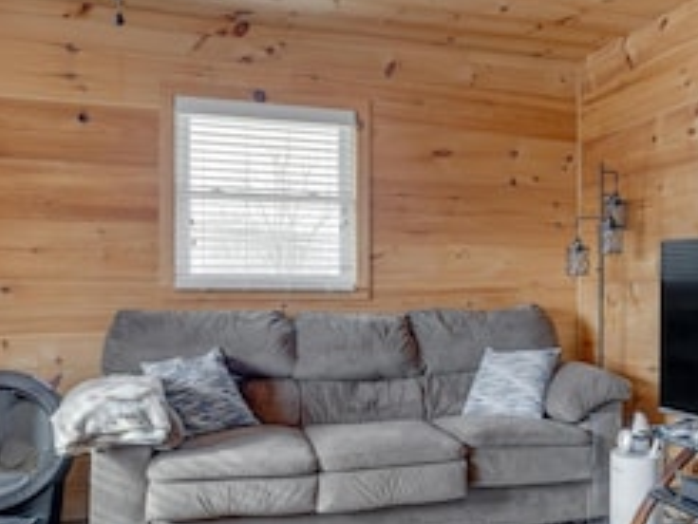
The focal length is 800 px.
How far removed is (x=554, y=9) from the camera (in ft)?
12.3

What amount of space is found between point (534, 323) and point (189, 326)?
174cm

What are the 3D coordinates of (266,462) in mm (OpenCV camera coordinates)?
(-288, 772, 3133)

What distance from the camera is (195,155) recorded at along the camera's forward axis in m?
4.21

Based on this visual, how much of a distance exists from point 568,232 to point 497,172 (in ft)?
1.82

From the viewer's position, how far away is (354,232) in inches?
169

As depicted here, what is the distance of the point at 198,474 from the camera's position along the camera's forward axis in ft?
10.1

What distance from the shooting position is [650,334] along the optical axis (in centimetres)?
377

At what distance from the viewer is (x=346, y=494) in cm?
315

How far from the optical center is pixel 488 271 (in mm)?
4426

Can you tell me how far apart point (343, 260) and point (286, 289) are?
33 centimetres

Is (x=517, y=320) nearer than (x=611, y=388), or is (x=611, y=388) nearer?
(x=611, y=388)

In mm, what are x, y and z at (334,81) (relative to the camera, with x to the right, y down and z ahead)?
(-38, -948, 4297)

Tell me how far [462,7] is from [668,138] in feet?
3.82

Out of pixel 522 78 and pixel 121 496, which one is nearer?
pixel 121 496

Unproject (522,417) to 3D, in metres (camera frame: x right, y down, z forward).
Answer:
(0.82, 0.72, 3.56)

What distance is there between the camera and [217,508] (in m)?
3.08

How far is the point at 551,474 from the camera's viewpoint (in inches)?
132

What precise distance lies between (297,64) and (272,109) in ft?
0.91

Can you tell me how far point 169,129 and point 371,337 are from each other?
1431 millimetres

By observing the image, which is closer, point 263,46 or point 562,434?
point 562,434
